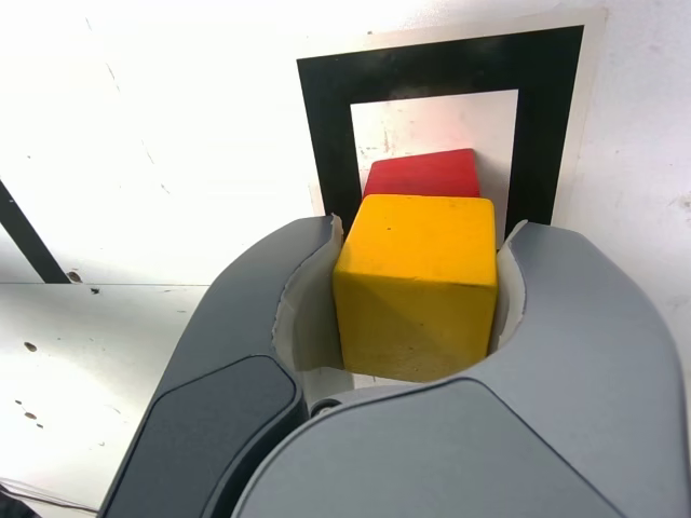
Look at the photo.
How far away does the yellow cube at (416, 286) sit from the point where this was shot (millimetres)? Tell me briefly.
The camera sees the yellow cube at (416, 286) at a depth of 100 millimetres.
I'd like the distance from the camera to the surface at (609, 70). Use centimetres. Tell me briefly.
The distance between the lens and the surface at (609, 70) is 14 centimetres.
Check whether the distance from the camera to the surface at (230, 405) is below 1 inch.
No
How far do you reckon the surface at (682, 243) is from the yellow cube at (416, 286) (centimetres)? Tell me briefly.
Going straight from the surface at (682, 243) to the yellow cube at (416, 286) covers 14 centimetres.
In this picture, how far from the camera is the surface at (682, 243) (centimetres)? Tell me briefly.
Relative to the camera, the surface at (682, 243) sits at a depth of 17 centimetres.
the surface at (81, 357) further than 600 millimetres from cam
No
